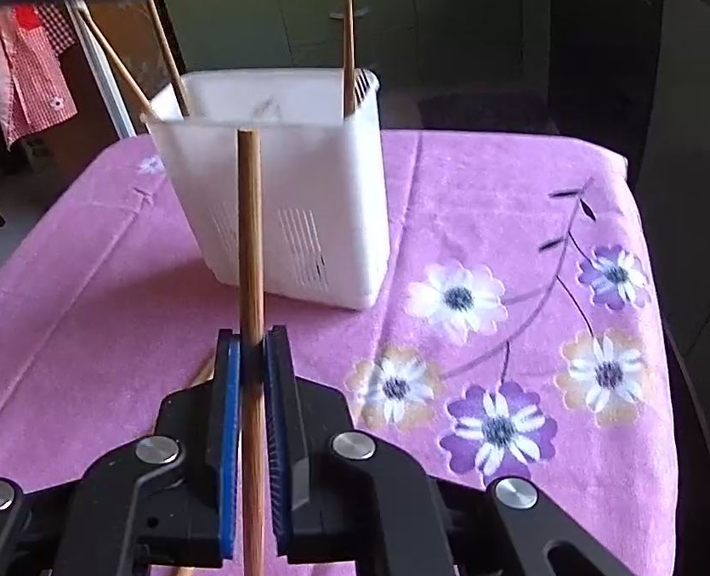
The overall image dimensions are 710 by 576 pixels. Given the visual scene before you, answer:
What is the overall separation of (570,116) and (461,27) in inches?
20.95

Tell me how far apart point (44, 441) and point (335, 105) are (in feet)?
1.011

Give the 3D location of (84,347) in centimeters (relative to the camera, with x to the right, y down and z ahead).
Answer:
(-21.1, 5.3, 37.6)

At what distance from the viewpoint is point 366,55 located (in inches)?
69.85

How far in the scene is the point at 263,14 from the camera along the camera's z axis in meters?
1.621

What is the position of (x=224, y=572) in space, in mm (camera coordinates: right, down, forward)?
(-64, 162, 258)

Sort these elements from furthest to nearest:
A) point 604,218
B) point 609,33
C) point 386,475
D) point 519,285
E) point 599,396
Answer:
point 609,33, point 604,218, point 519,285, point 599,396, point 386,475

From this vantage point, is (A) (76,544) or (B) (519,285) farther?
(B) (519,285)

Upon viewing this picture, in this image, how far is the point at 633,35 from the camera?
3.169ft

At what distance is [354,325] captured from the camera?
14.65 inches

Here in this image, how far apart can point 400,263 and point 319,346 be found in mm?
95

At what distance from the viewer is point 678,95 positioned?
2.812 ft

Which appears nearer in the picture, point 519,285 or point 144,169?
point 519,285

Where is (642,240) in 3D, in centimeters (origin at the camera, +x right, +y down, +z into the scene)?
(24.9, -3.2, 39.9)

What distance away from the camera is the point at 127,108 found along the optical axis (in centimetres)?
131.6

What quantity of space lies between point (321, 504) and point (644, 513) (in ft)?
0.880

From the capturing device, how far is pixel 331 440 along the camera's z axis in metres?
0.087

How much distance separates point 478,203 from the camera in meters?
0.443

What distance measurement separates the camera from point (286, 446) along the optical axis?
0.282ft

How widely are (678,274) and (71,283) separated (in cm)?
112.8

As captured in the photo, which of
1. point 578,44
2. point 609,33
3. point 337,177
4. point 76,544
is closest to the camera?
point 76,544

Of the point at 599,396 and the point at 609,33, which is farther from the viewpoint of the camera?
the point at 609,33

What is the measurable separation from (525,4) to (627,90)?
73.3cm
